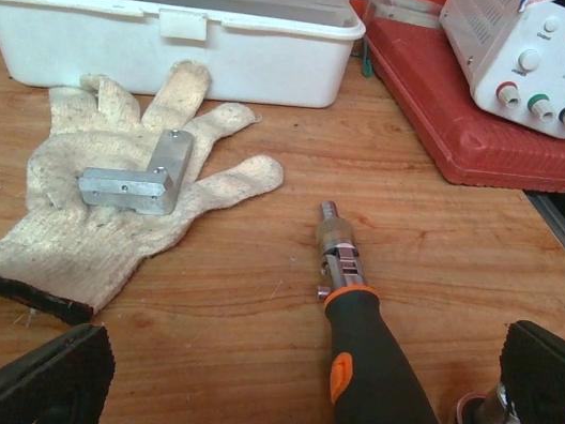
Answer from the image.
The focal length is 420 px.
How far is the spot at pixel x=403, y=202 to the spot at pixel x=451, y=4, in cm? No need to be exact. 25 centimetres
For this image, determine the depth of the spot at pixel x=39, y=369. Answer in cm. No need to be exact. 7 centimetres
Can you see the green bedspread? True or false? false
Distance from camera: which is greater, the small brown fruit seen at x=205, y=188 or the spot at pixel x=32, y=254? not in view
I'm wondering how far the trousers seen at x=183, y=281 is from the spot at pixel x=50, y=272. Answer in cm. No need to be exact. no trousers in view
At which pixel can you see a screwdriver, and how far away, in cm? x=376, y=374, 15 centimetres
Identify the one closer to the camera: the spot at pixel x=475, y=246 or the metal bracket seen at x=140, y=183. the metal bracket seen at x=140, y=183
